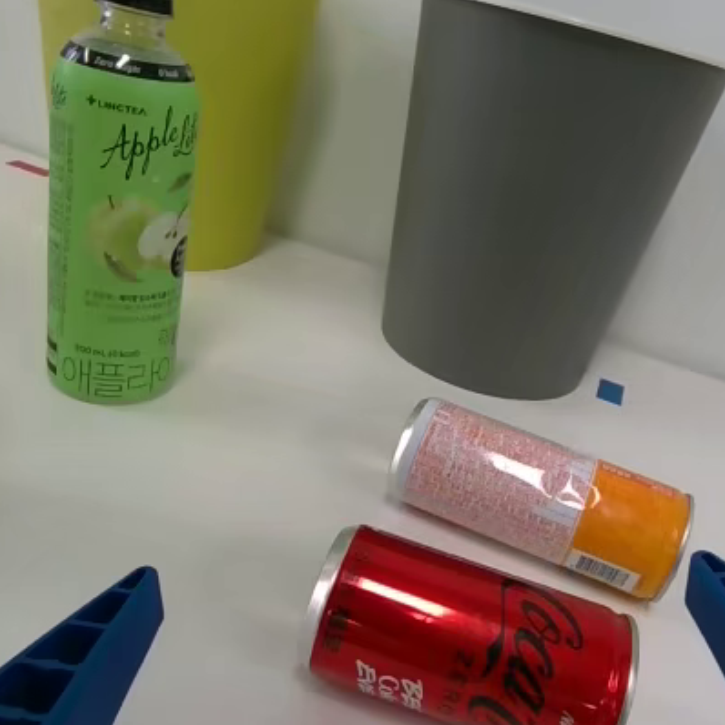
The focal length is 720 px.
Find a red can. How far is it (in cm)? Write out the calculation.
Location: (474, 649)
Edges: (311, 595), (631, 702)
Span in pixels = √((631 − 311)² + (702 − 595)²) = 337 px
Actual span ≈ 10.5 cm
Distance from the camera = focal length × actual span ÷ span in pixels = 720 × 10.5 ÷ 337 = 22.4 cm
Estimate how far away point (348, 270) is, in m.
0.628
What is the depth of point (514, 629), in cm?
22.6
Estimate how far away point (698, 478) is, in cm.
44.8
